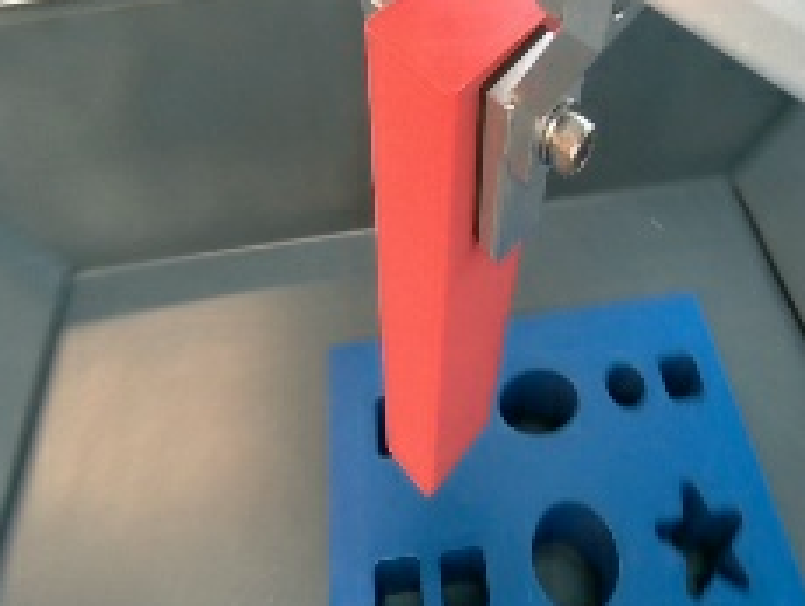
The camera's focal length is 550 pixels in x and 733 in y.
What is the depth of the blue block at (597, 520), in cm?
27.9
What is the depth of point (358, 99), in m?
0.386
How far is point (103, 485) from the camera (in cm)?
34.2
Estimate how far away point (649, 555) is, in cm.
26.8
